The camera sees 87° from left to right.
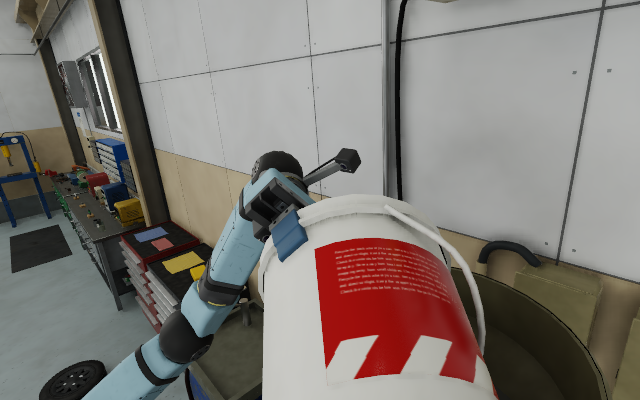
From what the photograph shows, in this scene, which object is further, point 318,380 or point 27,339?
point 27,339

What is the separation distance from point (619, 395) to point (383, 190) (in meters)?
0.780

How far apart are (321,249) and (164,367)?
504 mm

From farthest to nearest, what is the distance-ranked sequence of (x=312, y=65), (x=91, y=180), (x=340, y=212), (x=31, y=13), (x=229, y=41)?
1. (x=31, y=13)
2. (x=91, y=180)
3. (x=229, y=41)
4. (x=312, y=65)
5. (x=340, y=212)

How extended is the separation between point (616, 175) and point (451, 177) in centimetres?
38.4

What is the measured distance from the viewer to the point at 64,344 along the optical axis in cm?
319.5

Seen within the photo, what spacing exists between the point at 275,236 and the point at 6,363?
405.7 cm

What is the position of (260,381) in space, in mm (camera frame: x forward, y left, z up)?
(1598, 281, -856)

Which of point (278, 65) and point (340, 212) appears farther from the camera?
point (278, 65)

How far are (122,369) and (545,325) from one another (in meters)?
0.783

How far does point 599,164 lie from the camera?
0.760 meters

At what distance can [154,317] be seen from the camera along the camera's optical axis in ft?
9.586

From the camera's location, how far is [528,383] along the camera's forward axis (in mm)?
612

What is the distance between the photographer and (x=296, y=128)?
1.531m

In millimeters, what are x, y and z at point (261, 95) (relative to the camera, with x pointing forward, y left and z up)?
(1663, 287, 513)

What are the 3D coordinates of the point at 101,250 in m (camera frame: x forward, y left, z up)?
(3.400, 2.194, -0.507)

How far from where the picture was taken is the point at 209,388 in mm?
1581

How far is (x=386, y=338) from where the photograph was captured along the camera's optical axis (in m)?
0.251

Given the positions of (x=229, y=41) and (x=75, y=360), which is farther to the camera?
(x=75, y=360)

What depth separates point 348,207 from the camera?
357 mm

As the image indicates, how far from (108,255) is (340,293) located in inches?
154.42

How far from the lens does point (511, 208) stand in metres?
0.928

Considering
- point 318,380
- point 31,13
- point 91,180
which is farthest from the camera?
point 31,13
